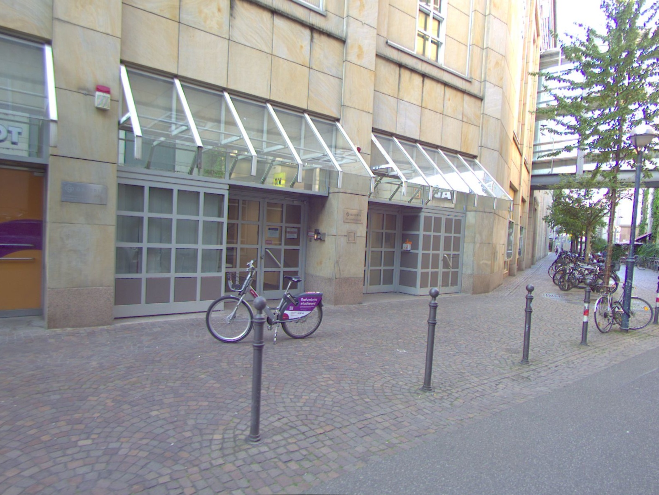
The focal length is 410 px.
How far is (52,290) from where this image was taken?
5528 mm

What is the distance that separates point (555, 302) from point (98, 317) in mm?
10914

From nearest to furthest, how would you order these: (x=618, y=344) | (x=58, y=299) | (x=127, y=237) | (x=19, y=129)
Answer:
1. (x=19, y=129)
2. (x=58, y=299)
3. (x=127, y=237)
4. (x=618, y=344)

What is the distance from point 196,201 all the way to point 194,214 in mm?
254

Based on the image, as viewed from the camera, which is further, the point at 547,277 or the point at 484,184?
the point at 547,277

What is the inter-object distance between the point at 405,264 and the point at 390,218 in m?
1.35

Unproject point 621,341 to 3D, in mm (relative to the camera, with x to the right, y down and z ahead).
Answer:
(5122, 1581, 7404)

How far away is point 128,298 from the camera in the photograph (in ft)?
21.4

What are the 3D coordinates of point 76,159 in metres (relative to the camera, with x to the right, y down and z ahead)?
(-3.60, -1.21, 5.61)

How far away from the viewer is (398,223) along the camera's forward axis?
38.2 ft

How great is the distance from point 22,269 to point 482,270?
11.4 meters

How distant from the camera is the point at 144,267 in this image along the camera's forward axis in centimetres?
671

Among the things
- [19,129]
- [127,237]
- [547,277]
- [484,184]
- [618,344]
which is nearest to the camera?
[19,129]

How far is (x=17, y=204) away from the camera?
240 inches

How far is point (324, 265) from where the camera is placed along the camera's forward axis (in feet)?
29.3

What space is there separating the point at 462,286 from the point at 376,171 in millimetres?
4650

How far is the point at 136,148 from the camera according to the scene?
17.0 feet

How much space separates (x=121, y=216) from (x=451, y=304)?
7.26m

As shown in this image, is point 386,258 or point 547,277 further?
point 547,277

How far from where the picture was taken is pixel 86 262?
19.0ft

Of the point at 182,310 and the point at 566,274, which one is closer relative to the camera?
the point at 182,310

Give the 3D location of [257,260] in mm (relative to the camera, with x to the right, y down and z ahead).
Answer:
(-1588, 276, 8861)

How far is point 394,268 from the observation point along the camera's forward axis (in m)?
11.7
